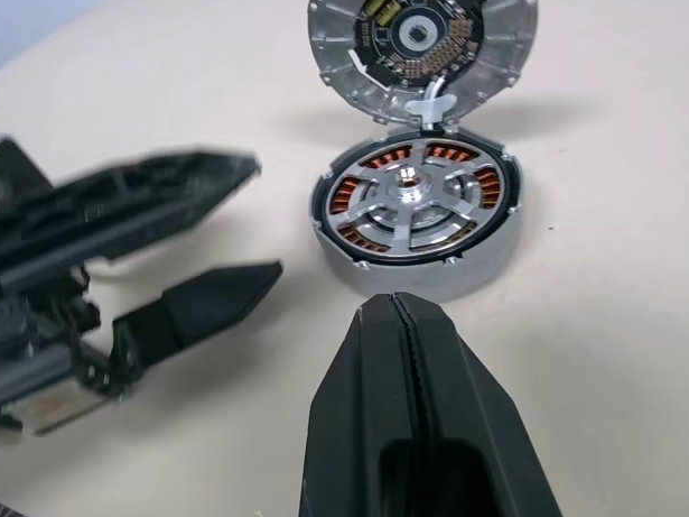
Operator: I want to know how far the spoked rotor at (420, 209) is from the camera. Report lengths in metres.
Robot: 0.191 m
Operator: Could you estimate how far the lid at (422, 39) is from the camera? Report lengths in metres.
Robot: 0.188 m
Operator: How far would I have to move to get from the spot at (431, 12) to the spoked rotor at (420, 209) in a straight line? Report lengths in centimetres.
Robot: 7.9 cm
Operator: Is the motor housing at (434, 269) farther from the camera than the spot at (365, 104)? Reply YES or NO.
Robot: NO
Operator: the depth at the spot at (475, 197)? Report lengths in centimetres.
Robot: 18.8 cm
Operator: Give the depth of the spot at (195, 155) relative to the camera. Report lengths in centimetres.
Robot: 13.4 cm
